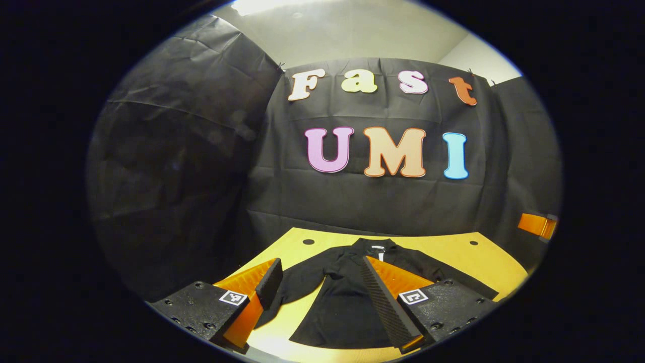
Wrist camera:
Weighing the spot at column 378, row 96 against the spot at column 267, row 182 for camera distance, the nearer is the spot at column 378, row 96.
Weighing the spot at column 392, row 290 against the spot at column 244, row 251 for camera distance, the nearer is the spot at column 392, row 290.
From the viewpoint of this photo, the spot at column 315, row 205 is 95.6 centimetres away.
